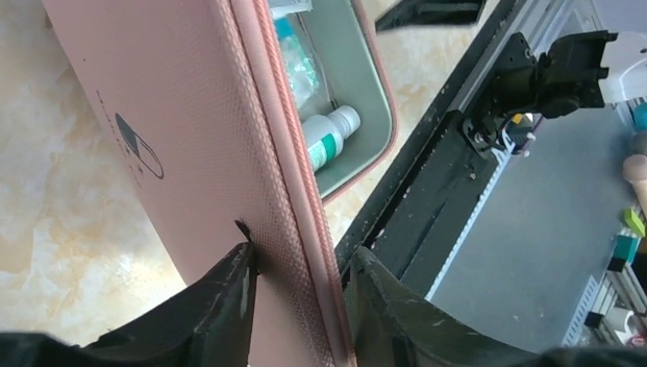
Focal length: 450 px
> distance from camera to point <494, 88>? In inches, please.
About 25.3 in.
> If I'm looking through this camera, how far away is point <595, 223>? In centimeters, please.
That's 84.7 cm.
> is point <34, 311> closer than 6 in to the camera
Nope.
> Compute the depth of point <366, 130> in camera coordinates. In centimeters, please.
About 45.2 cm from the camera.
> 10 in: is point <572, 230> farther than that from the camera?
Yep.
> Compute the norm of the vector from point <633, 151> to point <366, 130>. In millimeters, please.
724 mm
